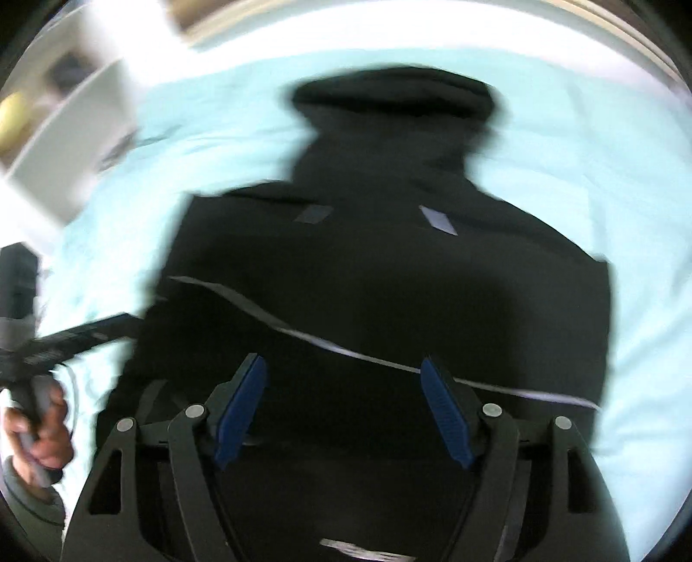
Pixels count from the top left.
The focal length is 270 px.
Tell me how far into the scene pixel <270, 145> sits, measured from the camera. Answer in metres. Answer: 0.308 m
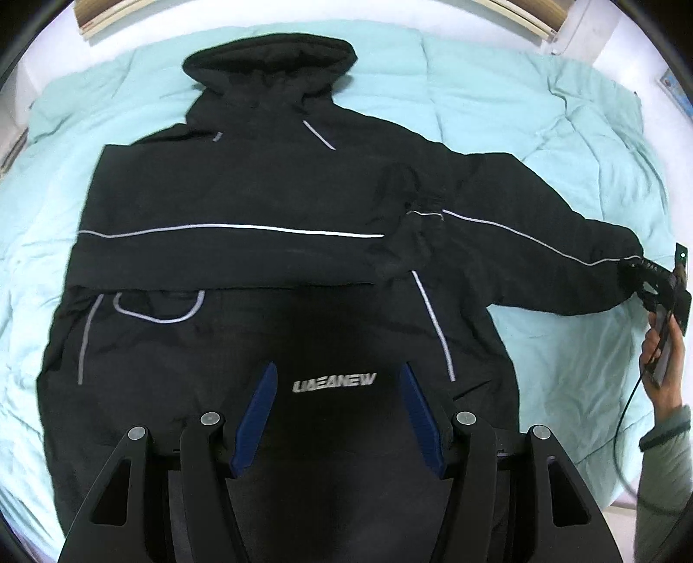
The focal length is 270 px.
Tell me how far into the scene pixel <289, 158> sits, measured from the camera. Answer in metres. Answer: 0.266 m
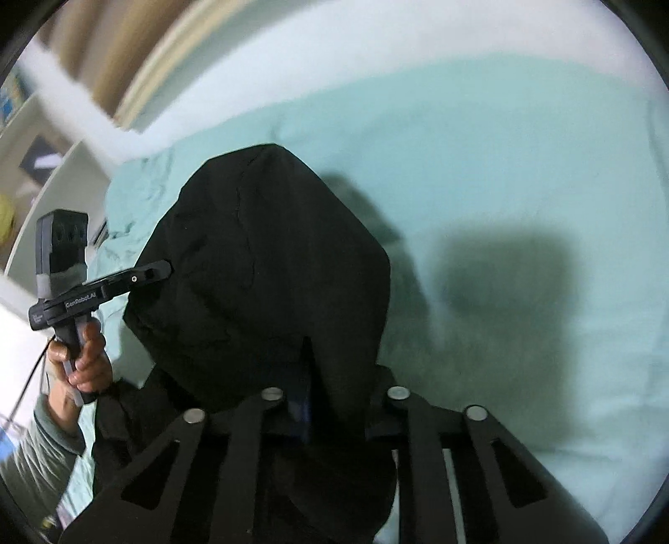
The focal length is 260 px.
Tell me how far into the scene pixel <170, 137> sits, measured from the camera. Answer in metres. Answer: 0.494 m
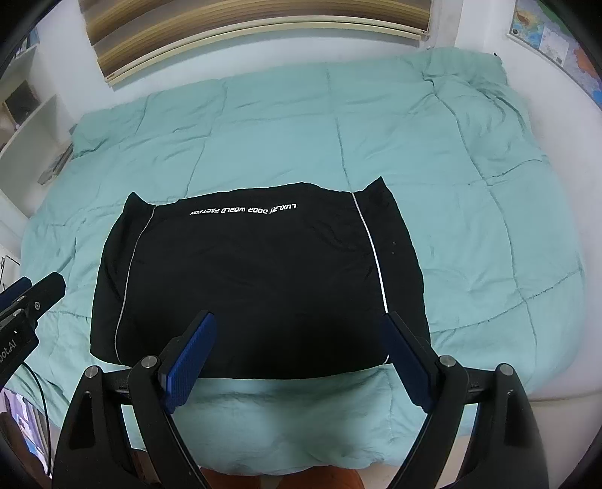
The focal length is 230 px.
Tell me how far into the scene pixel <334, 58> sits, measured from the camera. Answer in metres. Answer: 0.594 m
